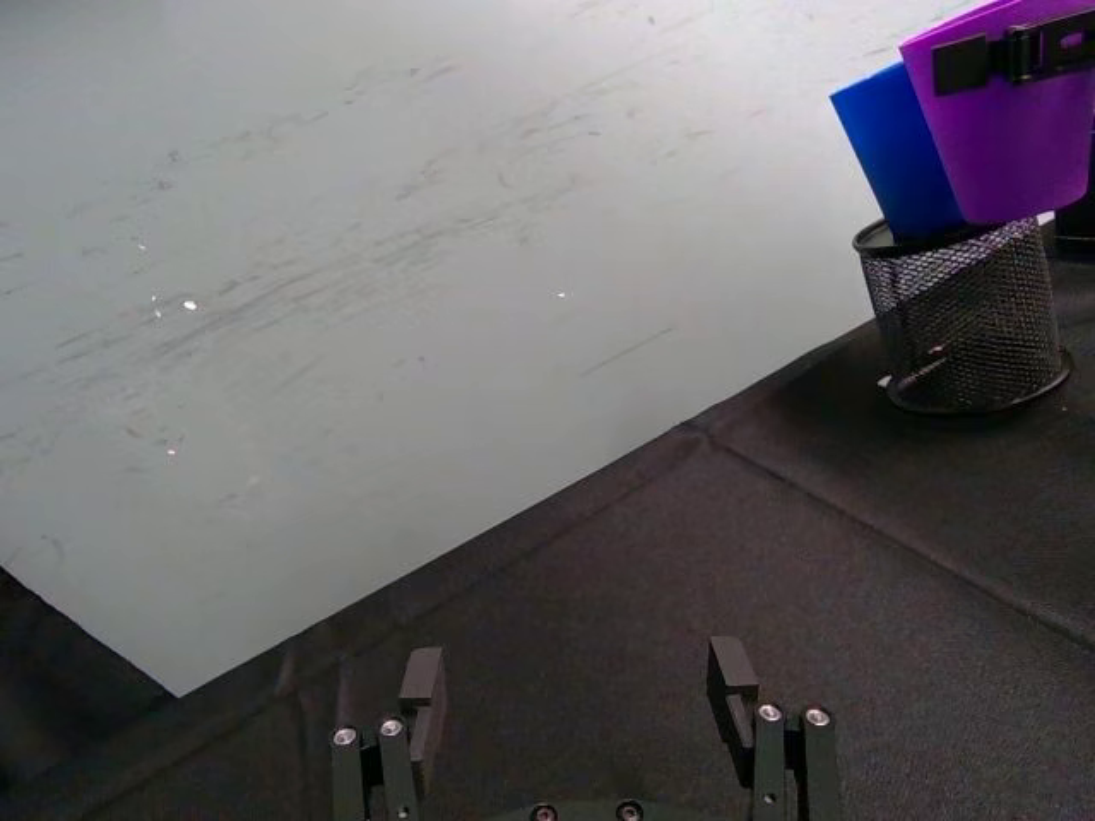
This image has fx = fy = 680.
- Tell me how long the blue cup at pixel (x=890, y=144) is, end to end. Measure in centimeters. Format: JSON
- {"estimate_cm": 8.2}
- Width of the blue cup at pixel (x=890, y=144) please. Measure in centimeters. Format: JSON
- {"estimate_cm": 3.6}
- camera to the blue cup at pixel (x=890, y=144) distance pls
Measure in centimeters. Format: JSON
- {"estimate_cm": 32.0}
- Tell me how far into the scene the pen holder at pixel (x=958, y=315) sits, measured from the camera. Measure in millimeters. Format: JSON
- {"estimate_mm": 329}
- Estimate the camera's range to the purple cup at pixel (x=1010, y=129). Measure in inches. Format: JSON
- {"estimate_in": 11.1}
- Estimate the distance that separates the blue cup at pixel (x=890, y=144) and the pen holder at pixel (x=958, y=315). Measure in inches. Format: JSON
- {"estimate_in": 3.5}
